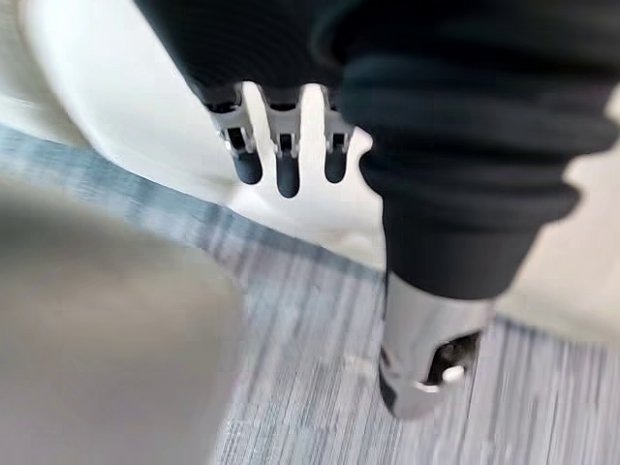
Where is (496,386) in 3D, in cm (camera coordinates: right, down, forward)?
(52.8, 43.4, 87.2)

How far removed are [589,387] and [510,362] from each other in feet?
1.579

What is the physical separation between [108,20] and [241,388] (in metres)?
0.587

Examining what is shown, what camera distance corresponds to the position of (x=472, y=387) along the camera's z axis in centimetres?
83.4

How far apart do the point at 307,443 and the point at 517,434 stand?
705 millimetres

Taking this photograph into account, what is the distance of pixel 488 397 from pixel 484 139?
1.043m

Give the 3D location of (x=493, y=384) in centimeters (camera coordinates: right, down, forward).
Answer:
(51.7, 42.7, 86.9)

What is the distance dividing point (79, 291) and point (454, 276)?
16.1cm

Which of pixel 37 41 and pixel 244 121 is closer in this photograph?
pixel 244 121

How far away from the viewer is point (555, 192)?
2.21 inches

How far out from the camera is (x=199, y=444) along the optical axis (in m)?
0.199

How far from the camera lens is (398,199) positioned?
66 mm

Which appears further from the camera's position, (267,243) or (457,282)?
(267,243)

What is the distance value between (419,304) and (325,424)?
2.293 feet

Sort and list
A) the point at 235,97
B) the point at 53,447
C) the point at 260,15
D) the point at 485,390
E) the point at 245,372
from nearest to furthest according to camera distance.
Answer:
the point at 260,15, the point at 235,97, the point at 53,447, the point at 245,372, the point at 485,390

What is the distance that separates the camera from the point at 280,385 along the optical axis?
615mm

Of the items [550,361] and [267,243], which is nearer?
[267,243]

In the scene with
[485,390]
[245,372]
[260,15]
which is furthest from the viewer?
[485,390]

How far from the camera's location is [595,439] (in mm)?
1072

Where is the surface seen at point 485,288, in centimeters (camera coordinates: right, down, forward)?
(3.8, 1.1, 6.7)

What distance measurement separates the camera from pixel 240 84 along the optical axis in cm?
10.6

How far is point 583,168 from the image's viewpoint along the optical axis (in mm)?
438

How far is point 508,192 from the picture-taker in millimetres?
56
